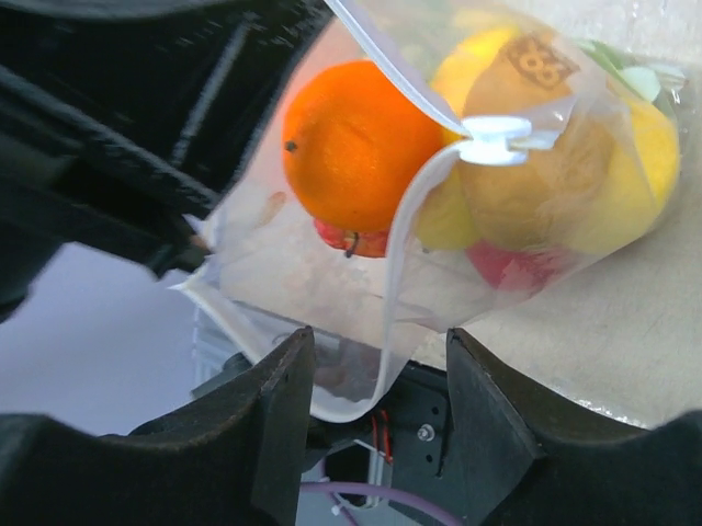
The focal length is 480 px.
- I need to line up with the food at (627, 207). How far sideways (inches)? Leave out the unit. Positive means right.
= 4.1
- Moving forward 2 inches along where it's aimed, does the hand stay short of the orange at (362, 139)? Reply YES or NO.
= YES
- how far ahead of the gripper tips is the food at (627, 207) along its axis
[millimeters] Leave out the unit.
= 75
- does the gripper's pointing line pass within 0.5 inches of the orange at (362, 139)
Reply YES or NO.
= NO
